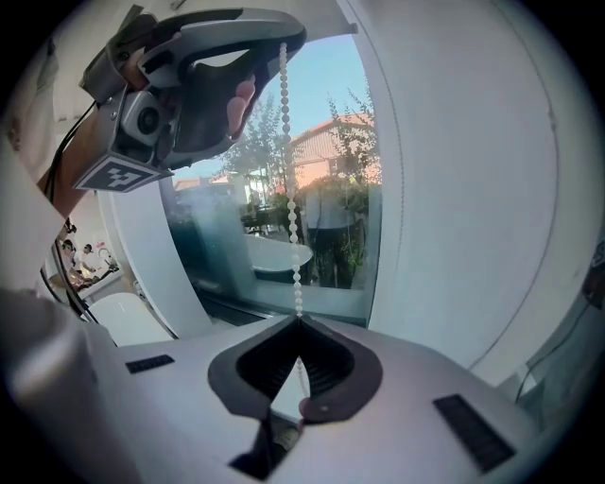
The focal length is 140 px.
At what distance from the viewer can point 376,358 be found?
0.163 ft

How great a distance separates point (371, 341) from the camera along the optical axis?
0.208ft

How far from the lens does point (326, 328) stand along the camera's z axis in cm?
8.1

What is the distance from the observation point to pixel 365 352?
0.06m

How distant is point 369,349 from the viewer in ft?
0.19

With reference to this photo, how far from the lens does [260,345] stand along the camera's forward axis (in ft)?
0.21

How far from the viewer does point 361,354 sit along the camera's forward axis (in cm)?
5.5

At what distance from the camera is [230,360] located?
0.05 m

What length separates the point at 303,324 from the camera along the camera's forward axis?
0.298 ft
